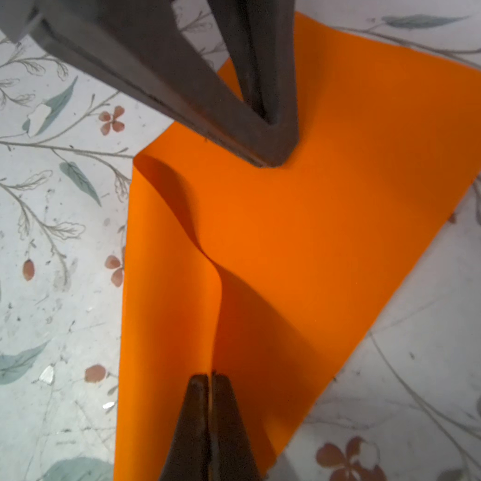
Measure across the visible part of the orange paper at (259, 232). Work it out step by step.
Real size ≈ 16.0 cm
Endpoints: (116, 433), (393, 46)
Apparent size = √((393 − 116)² + (433 − 46)²) = 476 px
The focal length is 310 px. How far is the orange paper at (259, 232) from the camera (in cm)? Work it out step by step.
Depth = focal length × real size ÷ apparent size = 310 × 16.0 ÷ 476 = 10.4 cm
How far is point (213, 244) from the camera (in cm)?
11.3
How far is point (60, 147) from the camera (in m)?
0.142
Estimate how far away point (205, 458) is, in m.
0.064
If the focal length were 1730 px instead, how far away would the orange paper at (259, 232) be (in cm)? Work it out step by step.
Depth = focal length × real size ÷ apparent size = 1730 × 16.0 ÷ 476 = 58.2 cm
